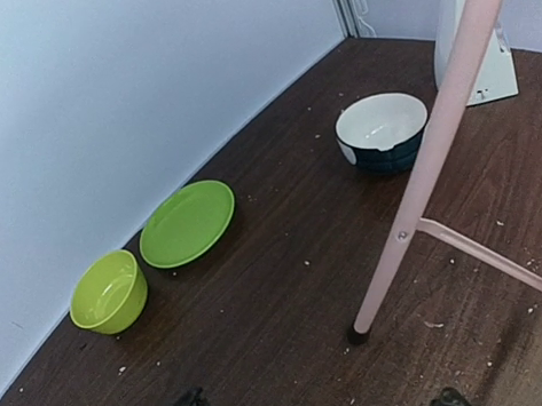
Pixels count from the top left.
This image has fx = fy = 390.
The straight-line distance between the spot at pixel (104, 106) and the lime bowl at (109, 291) is 26 cm.
A string stretched from the spot at pixel (156, 196) to the white bowl at (382, 130) would measure 37 cm.
The depth of the white bowl at (382, 130) is 48 cm.
The straight-line distance between the spot at pixel (351, 5) and the spot at pixel (31, 159) is 71 cm.
From the spot at pixel (24, 57) to the spot at pixel (393, 315) it is 54 cm.
Of the two, the spot at pixel (393, 315) and the lime bowl at (109, 291), the one nearest the camera is the spot at pixel (393, 315).
